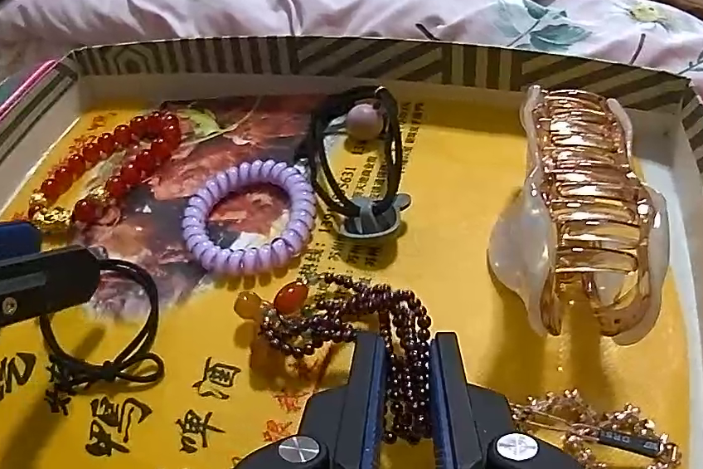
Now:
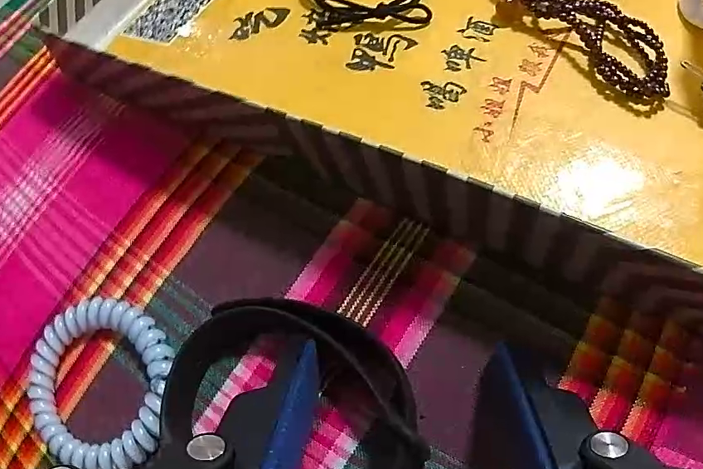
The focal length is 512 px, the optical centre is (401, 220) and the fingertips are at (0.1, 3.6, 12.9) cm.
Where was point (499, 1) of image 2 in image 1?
[247, 316]
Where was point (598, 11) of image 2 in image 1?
[373, 304]
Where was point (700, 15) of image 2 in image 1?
[515, 274]
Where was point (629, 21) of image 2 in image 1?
[413, 312]
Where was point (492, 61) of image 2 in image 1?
[231, 432]
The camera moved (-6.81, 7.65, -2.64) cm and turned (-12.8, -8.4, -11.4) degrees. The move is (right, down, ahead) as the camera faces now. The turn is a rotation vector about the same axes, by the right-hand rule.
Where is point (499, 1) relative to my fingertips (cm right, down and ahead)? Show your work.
Match in image 1: (247, 316)
Lens distortion: too large to triangulate
Depth ≈ 18.1 cm
Right of the camera ≈ 3.7 cm
Down from the camera ≈ -8.4 cm
From the fingertips = (right, down, depth) − fingertips = (3.7, -8.4, 18.1) − (0.1, 3.6, 12.9) = (3.6, -12.0, 5.2) cm
Would the fingertips close on that exact spot? no
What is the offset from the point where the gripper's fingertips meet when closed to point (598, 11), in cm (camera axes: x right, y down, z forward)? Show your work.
Match in image 1: (373, 304)
Lens distortion: too large to triangulate
Depth ≈ 17.7 cm
Right of the camera ≈ 7.7 cm
Down from the camera ≈ -8.2 cm
From the fingertips = (right, down, depth) − fingertips = (7.7, -8.2, 17.7) − (0.1, 3.6, 12.9) = (7.6, -11.8, 4.8) cm
Would the fingertips close on that exact spot? no
